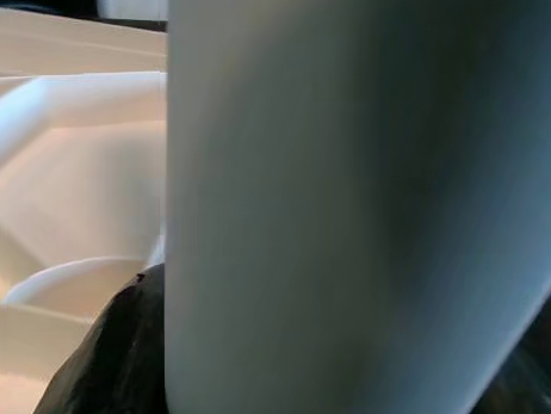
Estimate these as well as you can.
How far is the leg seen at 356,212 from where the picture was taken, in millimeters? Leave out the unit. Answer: 48
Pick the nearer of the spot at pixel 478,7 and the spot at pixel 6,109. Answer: spot at pixel 478,7
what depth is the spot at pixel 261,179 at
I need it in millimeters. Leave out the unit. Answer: 50
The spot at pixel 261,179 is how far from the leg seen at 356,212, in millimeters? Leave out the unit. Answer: 10
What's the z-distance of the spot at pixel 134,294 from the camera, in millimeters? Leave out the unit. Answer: 70
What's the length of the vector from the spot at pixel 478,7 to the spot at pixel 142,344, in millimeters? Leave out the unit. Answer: 53
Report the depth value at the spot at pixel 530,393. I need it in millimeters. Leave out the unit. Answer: 62
